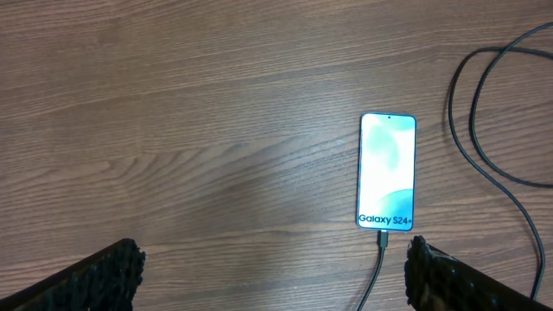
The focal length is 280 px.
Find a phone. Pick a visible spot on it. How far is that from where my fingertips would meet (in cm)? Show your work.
Where the fingertips would meet: pixel (274, 255), depth ~ 9.5 cm
Phone: pixel (389, 129), depth ~ 38.6 cm
Ahead = object depth - fingertip depth = 38.6 - 9.5 = 29.1 cm
Right of the fingertips ~ 15.5 cm
Down from the fingertips ~ -7.1 cm
Straight-line distance = sqrt(ahead**2 + right**2 + down**2) = sqrt(29.1**2 + 15.5**2 + (-7.1)**2) = 33.7 cm
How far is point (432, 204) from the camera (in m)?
0.386
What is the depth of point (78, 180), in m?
0.391
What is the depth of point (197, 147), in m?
0.394
